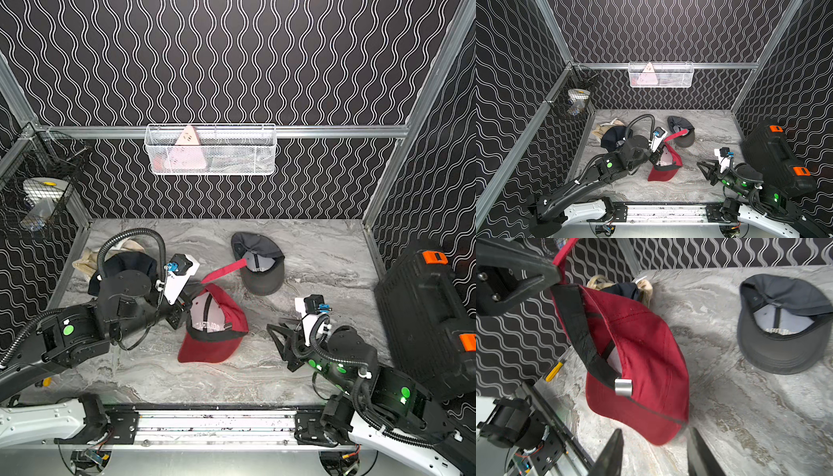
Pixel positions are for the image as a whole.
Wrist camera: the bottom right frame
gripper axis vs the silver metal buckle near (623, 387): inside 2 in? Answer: no
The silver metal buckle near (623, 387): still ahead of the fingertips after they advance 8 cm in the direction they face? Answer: yes
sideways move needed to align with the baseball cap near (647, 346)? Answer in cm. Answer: left 1.6 cm
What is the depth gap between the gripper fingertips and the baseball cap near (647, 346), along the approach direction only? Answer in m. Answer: 0.162 m
